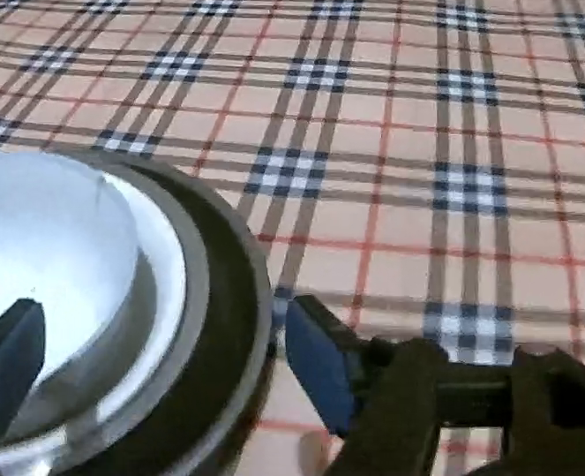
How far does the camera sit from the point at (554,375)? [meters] 0.087
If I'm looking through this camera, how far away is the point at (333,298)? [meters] 0.298
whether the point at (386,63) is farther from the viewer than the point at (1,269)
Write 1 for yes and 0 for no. 1
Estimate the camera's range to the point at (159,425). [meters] 0.217
